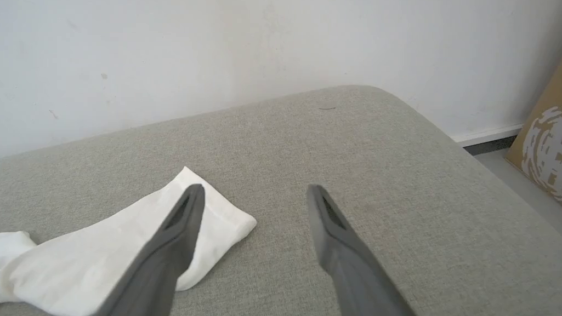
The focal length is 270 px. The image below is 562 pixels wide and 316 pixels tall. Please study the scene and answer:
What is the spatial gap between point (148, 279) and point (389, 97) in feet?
1.344

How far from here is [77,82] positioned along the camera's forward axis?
0.434m

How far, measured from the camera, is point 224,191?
0.823 feet

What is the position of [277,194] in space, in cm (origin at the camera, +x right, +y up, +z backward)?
(-0.5, -3.3, -24.6)

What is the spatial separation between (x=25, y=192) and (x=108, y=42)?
0.263 metres

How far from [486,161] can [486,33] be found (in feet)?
1.181

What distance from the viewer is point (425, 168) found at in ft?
0.904

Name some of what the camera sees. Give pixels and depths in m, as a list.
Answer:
- cuff [215,224]: 0.216 m

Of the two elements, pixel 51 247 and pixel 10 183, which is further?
pixel 10 183

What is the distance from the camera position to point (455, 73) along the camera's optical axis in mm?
594

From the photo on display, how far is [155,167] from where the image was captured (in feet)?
0.936

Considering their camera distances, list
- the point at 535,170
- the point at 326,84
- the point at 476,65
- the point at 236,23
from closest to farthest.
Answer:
the point at 236,23, the point at 326,84, the point at 476,65, the point at 535,170

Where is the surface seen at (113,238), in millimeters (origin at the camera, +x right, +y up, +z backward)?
(-135, -65, -204)

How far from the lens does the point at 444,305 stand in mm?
176

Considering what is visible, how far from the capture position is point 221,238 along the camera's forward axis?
20.6 cm

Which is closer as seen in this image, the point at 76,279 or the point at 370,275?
the point at 370,275

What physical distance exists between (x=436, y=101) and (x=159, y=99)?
0.591 metres

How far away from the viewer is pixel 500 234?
0.721 ft
